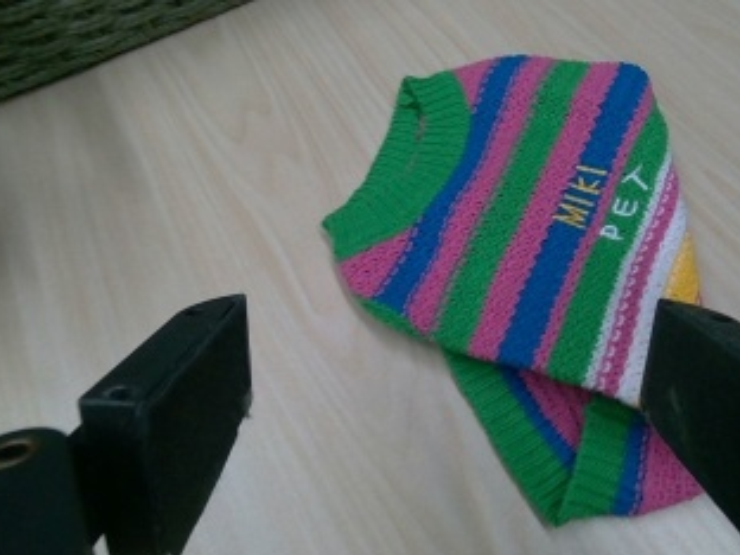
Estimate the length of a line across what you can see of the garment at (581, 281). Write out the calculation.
Real span ≈ 11.9 cm
Opposite edges: (394, 326), (691, 256)
Span in the image = sqrt((691 - 394)^2 + (326 - 256)^2) = 305 px
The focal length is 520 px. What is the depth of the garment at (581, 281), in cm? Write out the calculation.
Depth = focal length * real span / span in the image = 520 * 11.9 / 305 = 20.3 cm
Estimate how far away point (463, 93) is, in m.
0.260
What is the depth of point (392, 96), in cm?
28.2
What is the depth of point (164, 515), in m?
0.067
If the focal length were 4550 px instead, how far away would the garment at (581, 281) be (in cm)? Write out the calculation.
Depth = focal length * real span / span in the image = 4550 * 11.9 / 305 = 177.5 cm
